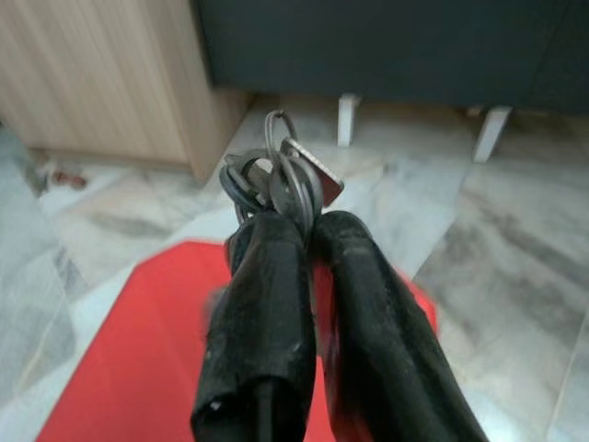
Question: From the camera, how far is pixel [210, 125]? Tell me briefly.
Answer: Estimated at 1.012 metres.

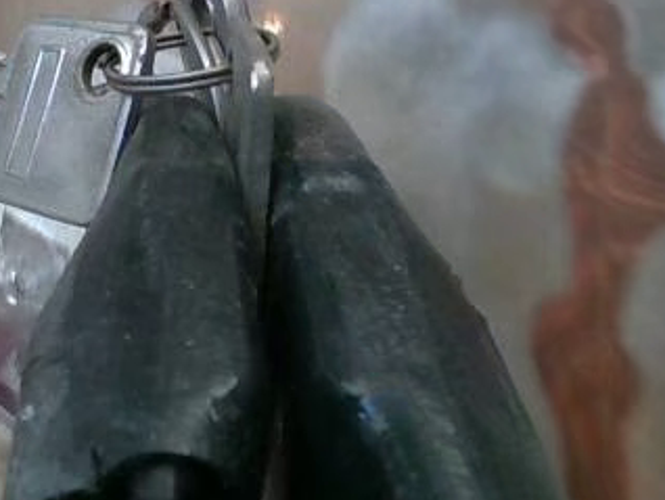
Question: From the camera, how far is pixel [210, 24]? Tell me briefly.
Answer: Estimated at 0.114 metres.

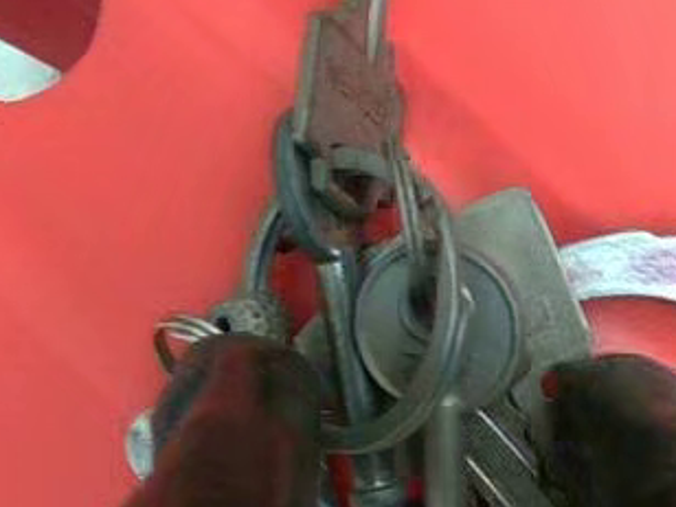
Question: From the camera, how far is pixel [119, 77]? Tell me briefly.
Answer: Estimated at 0.132 metres.

